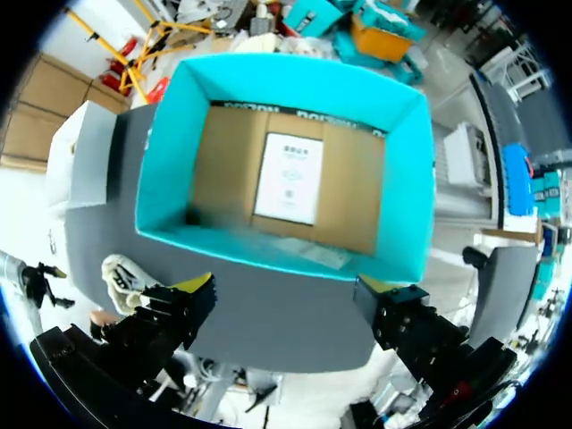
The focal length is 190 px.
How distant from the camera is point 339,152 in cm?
34.6

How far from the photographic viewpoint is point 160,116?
0.206 meters

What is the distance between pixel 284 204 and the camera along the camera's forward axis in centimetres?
35.0

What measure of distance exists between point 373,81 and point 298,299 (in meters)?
0.415

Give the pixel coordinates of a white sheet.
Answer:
[290,180]

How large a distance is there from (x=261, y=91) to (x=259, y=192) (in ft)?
0.623

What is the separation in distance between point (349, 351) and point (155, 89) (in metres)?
2.009

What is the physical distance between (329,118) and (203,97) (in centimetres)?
25.6

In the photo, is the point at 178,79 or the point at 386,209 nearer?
the point at 178,79

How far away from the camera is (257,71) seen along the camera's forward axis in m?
0.237

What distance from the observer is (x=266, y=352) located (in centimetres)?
35.7

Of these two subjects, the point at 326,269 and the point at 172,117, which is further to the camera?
the point at 172,117

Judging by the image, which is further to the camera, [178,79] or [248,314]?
[248,314]

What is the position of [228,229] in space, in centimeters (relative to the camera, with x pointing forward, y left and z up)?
(35.0, 11.2, -3.4)

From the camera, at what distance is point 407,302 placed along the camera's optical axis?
65 millimetres

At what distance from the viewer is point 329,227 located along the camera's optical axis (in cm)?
34.7

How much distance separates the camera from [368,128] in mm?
328

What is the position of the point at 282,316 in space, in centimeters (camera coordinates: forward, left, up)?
(35.6, 0.9, -22.2)
